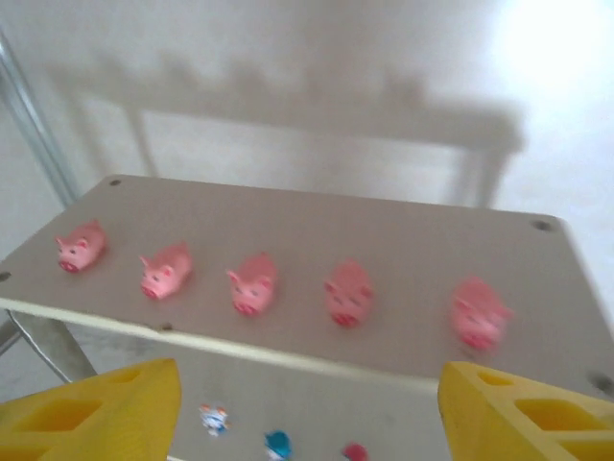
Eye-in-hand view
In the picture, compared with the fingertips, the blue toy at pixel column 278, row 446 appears lower.
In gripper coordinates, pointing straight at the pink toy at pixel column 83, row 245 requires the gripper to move down.
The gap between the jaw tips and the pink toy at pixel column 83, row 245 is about 29.9 centimetres.
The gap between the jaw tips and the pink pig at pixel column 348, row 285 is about 17.6 centimetres.
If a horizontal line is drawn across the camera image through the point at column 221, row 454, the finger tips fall above it.
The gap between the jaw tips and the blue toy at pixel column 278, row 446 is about 40.2 centimetres.
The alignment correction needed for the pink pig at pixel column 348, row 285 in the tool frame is 2.7 centimetres right and 7.3 centimetres down.
